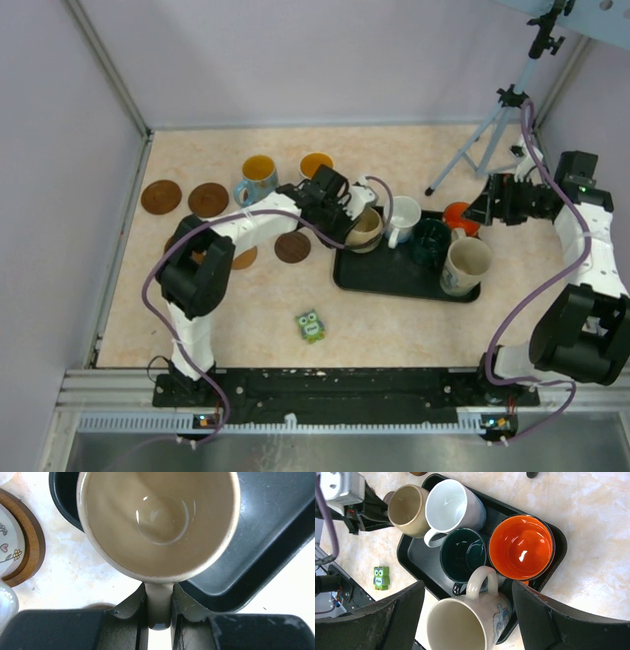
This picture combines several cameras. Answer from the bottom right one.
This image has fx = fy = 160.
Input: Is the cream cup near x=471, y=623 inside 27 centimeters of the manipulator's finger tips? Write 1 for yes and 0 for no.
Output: 1
